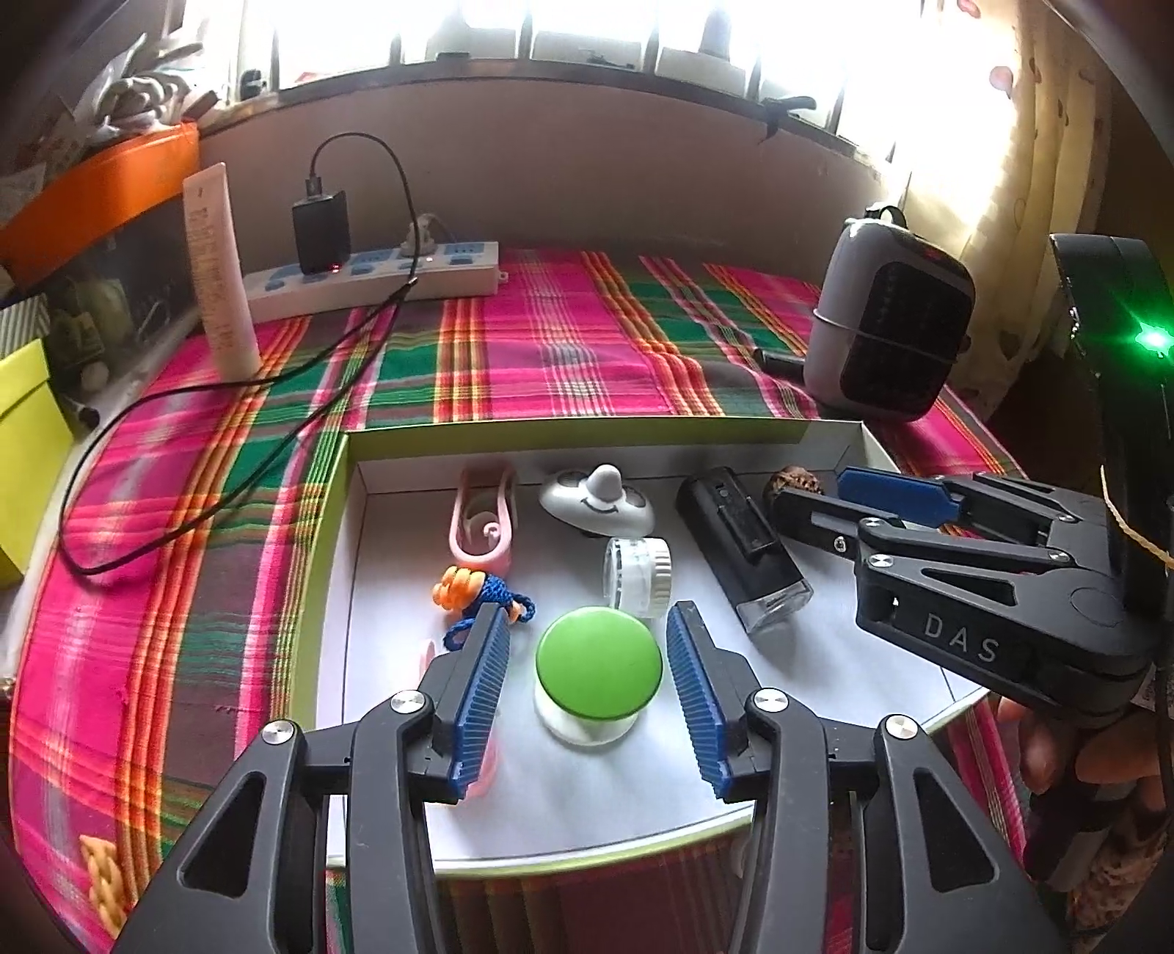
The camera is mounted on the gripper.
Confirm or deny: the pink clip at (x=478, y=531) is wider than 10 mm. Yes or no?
Yes
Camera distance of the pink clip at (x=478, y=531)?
154 mm
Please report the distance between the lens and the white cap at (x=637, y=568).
139 mm
